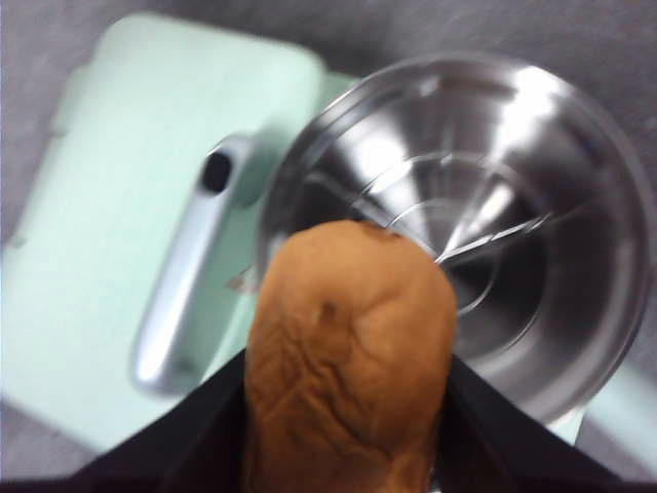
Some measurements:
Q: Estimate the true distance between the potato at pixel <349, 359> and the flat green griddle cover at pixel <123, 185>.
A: I get 9.3 in.
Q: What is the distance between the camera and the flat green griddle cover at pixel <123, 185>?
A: The depth is 10.9 in.
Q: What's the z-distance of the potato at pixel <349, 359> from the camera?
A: Roughly 3.4 in from the viewpoint.
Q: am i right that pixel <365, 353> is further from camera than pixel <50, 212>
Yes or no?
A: no
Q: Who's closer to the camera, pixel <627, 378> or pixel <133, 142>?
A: That's pixel <627, 378>.
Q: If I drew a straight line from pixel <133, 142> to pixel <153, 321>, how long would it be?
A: Looks like 4.6 in.
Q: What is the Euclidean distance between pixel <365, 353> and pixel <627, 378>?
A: 5.8 in
